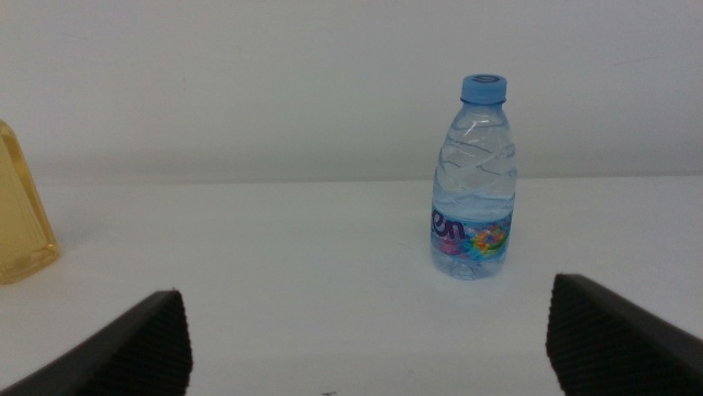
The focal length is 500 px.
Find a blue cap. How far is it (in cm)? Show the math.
Position in the image: (484, 87)
Edges: (462, 89), (505, 89)
Apparent size = 505 - 462 = 43 px
Real size ≈ 3.0 cm
Depth = focal length * real size / apparent size = 500 * 3.0 / 43 = 34.9 cm
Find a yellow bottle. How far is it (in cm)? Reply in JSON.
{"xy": [28, 241], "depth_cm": 45.2}
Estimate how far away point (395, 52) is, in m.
0.590
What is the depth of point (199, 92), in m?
0.610
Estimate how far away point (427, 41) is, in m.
0.584
